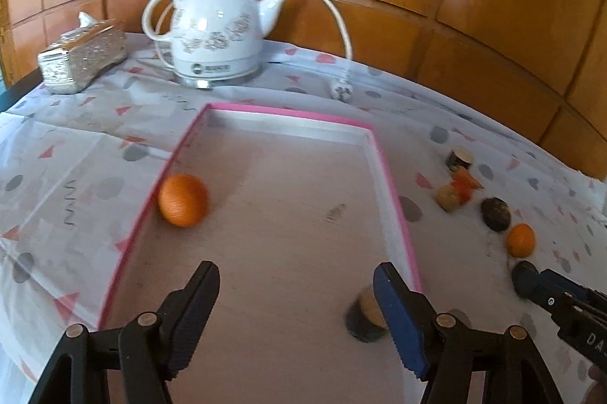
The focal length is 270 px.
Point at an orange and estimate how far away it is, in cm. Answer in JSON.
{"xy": [182, 200], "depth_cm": 17.6}
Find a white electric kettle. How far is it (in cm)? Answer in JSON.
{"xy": [214, 27], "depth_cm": 31.0}
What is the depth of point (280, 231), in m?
0.208
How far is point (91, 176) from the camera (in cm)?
22.1
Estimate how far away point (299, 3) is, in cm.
41.4
